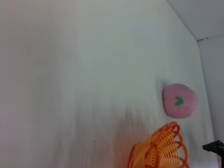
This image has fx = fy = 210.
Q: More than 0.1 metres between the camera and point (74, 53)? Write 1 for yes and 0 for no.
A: 1
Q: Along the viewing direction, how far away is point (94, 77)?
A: 0.218 metres.
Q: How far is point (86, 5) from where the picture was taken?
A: 0.232 metres.
